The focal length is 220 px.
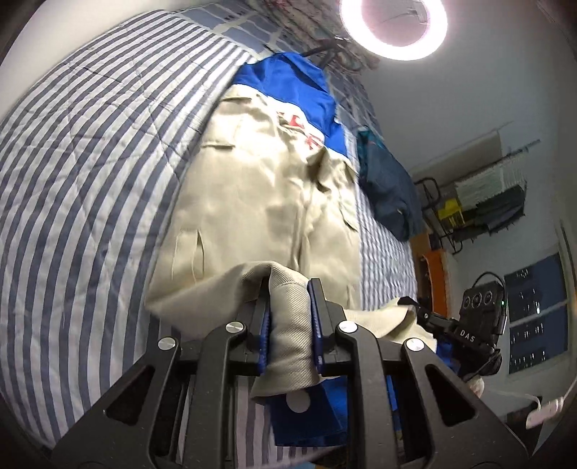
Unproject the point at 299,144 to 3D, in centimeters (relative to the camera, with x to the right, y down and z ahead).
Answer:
(1.7, -12.8, 31.3)

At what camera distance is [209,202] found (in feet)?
0.619

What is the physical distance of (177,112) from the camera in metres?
0.228

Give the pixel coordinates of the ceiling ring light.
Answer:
(392, 25)

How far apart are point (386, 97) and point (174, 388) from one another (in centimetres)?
206.4

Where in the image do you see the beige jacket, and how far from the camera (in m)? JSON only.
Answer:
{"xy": [260, 201], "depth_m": 0.239}

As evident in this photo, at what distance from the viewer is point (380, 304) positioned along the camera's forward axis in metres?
0.410

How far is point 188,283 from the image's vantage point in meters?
0.155

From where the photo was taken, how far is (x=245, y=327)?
78mm

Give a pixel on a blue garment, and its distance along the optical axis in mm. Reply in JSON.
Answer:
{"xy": [288, 83], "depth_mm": 405}

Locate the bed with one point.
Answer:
(83,173)

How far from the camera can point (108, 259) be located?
142 mm

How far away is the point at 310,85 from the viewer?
18.10 inches

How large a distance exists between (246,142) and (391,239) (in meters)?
0.465

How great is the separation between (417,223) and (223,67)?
67.0cm

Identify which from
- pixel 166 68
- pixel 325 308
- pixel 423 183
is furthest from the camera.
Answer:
pixel 423 183

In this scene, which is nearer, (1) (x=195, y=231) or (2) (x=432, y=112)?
(1) (x=195, y=231)

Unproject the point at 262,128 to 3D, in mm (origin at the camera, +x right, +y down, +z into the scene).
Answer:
(-34, -135, 272)

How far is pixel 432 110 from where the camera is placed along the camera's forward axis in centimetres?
149.0

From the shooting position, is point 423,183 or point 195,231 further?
point 423,183

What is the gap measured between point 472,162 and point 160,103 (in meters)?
2.910
